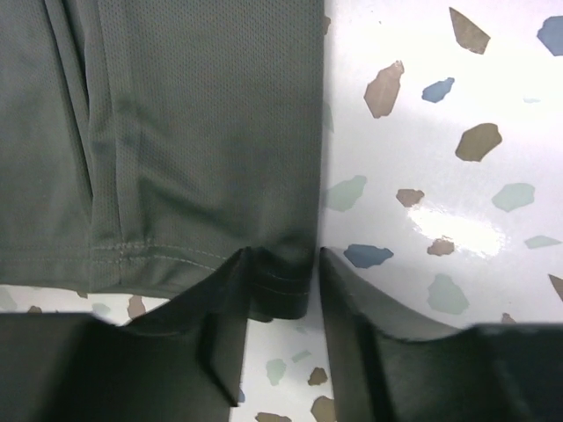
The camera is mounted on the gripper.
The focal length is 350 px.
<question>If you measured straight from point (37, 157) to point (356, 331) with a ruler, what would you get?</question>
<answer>178mm</answer>
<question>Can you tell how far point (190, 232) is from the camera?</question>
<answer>160mm</answer>
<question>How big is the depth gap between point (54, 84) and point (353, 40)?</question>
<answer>25mm</answer>
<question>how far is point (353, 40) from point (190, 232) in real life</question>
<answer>105mm</answer>
